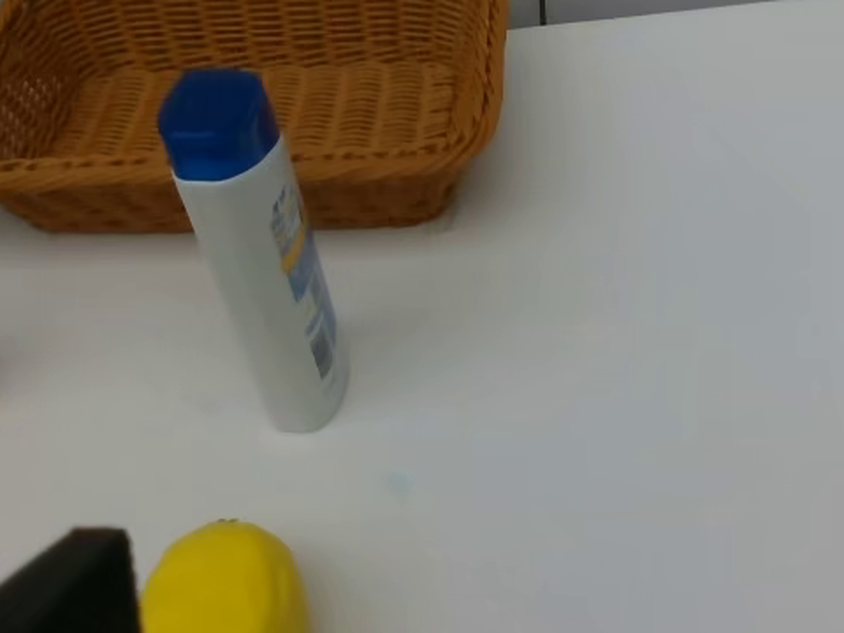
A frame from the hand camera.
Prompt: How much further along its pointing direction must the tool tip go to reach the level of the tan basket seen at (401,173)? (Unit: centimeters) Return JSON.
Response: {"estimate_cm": 38.3}

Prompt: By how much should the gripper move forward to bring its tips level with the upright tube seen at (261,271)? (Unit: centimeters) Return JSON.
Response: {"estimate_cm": 27.2}

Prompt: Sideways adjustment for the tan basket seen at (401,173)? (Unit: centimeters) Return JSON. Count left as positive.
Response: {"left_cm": 3.5}

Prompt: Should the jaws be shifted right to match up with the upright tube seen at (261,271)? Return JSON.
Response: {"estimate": false}

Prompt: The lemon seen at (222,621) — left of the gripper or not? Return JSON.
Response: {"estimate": true}

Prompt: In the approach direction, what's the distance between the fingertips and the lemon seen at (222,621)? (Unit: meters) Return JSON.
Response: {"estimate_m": 0.191}

